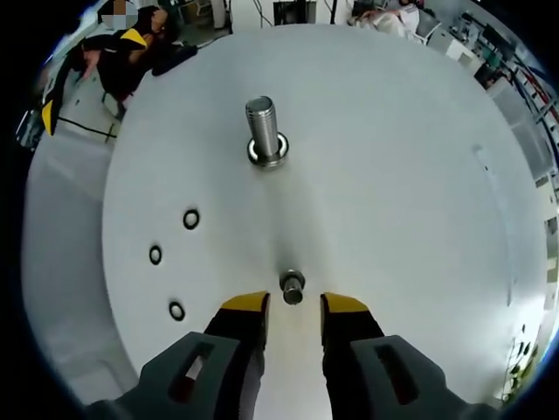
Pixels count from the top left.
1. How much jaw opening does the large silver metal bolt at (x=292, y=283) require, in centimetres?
1.6 cm.
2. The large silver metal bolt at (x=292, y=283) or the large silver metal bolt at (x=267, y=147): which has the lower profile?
The large silver metal bolt at (x=292, y=283).
